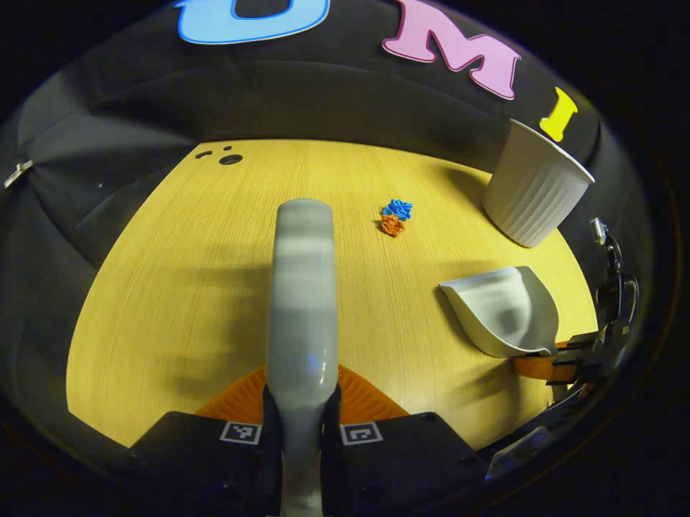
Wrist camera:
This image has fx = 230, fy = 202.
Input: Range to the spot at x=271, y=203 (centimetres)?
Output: 34.7 centimetres
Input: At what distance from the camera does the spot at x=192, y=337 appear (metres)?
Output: 0.195 metres
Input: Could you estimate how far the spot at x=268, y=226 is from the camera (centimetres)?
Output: 31.5 centimetres
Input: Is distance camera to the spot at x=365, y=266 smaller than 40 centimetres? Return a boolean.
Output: true
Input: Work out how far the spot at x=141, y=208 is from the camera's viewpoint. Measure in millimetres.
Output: 293 millimetres
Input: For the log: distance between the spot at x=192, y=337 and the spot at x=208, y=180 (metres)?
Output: 0.338 metres
